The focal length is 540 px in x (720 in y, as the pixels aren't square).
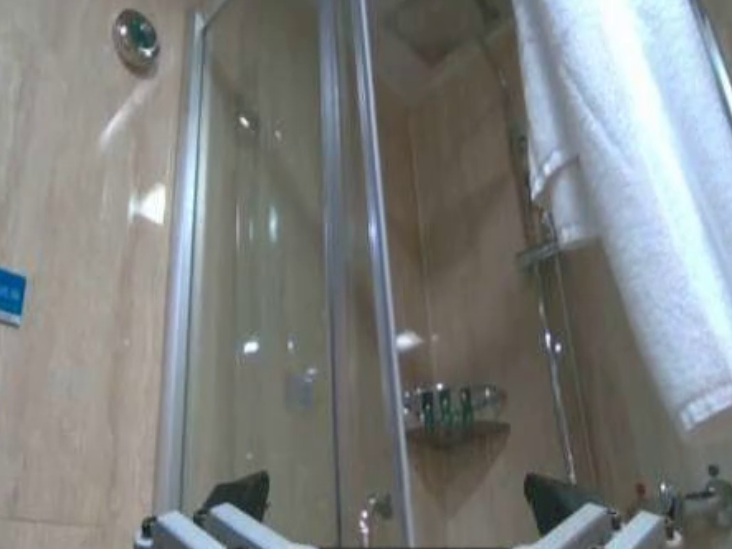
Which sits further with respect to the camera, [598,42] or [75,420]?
[75,420]

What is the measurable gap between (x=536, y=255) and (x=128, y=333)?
3.165ft

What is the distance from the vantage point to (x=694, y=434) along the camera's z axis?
0.486 m

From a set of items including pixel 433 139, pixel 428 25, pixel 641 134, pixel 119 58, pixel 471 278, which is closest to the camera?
pixel 641 134

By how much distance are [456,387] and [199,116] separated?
0.796 metres

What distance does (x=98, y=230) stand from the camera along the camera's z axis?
0.913 meters

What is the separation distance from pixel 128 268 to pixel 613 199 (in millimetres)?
771

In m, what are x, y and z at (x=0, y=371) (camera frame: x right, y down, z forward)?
(-0.511, 0.102, 0.750)

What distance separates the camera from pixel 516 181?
1.495m

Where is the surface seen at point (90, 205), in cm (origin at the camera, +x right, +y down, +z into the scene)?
(-46.5, -8.6, 91.5)

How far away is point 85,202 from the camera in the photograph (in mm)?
908

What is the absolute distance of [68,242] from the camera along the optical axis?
872 mm

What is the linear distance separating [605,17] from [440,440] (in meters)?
0.978

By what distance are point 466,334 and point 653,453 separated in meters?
0.524

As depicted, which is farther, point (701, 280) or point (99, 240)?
point (99, 240)

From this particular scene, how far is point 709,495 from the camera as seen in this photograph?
3.402 ft

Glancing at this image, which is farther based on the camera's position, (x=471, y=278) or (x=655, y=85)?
(x=471, y=278)

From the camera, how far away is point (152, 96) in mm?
1069

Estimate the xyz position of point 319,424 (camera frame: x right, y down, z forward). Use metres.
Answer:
(-0.060, 0.144, 0.687)

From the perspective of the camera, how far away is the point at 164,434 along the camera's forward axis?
34.99 inches

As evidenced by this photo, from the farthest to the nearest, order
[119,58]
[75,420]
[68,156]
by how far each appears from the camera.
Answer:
[119,58]
[68,156]
[75,420]

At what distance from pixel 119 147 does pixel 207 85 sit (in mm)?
215

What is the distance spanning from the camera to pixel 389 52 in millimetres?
1646
